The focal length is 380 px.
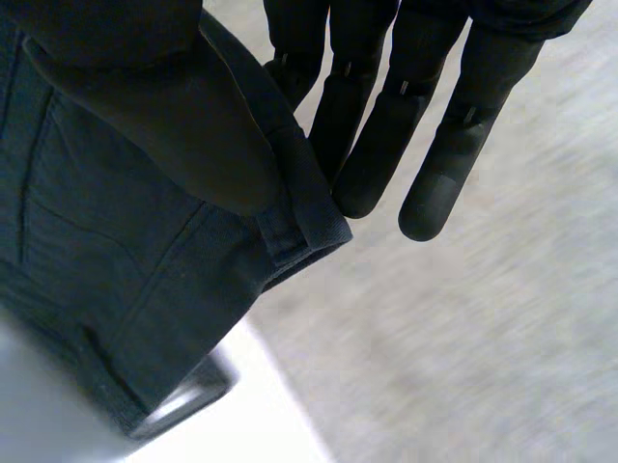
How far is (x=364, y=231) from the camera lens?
1.881 ft

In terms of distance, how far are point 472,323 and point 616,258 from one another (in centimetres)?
20.8

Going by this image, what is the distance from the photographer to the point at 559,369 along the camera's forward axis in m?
0.508

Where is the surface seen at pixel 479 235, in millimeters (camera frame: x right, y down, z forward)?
(248, 11, 542)

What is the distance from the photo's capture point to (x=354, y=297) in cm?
56.8

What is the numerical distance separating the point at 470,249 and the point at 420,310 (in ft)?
0.370

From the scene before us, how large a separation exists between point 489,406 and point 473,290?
0.523ft

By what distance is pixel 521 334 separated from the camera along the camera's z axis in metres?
0.521

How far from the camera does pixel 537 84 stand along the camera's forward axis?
54.5 cm

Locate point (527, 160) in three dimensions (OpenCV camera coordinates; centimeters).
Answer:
(31.7, -9.7, 53.9)

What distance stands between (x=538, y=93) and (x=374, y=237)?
315 mm

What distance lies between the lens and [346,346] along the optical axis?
0.564 metres

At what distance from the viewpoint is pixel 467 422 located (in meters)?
0.524

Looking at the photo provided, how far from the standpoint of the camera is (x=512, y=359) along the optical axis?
520 millimetres

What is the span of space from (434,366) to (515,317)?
0.428 ft

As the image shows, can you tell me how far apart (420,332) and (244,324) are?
259 millimetres

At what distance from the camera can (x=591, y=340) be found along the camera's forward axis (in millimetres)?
504

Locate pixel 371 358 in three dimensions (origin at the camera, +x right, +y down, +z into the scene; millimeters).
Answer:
(96, 190, 556)
